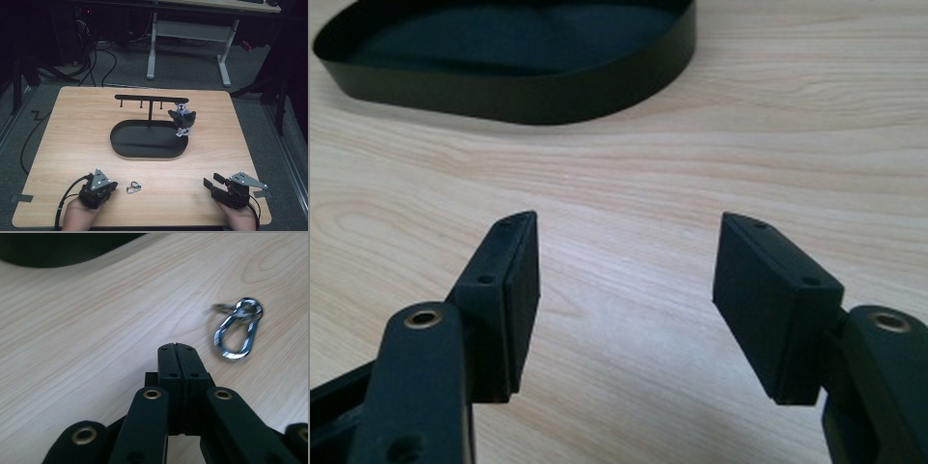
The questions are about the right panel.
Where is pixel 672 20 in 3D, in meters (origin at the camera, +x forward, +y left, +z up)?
(0.282, -0.035, 0.140)

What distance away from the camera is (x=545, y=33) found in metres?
0.305

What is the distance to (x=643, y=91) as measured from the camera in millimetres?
232

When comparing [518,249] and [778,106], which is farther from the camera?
[778,106]

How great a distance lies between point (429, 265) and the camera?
0.183 metres

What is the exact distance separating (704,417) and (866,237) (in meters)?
0.089

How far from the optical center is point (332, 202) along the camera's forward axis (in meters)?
0.224

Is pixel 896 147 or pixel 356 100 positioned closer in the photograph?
pixel 896 147

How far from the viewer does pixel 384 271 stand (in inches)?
7.29

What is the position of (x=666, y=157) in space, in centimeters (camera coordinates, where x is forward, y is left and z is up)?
(20.4, -2.2, 3.5)

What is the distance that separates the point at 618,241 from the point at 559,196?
4.1 centimetres

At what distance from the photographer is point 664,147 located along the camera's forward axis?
0.682 feet

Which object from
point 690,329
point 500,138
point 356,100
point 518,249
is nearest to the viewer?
point 518,249

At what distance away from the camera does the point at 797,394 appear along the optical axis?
7.9 centimetres

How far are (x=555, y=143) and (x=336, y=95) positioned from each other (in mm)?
209

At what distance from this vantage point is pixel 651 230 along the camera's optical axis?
0.579ft

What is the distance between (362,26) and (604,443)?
396 millimetres

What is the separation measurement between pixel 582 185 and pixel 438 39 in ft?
0.750

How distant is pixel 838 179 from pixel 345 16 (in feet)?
1.272

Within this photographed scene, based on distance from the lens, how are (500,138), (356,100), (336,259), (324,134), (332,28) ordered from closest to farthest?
(336,259)
(500,138)
(324,134)
(356,100)
(332,28)

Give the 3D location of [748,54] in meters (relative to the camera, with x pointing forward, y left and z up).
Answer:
(0.249, -0.075, 0.103)

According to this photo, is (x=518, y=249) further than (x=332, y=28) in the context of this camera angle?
No

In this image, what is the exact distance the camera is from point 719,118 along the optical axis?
0.707ft
